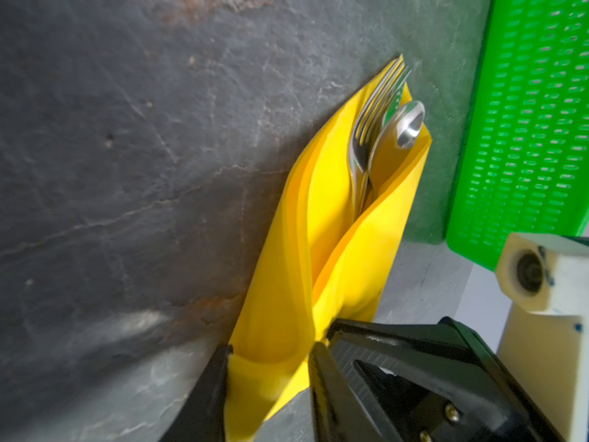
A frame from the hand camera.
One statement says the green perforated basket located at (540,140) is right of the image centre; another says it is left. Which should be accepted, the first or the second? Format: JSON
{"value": "the first"}

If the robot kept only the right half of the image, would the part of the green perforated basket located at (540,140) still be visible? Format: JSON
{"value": "yes"}

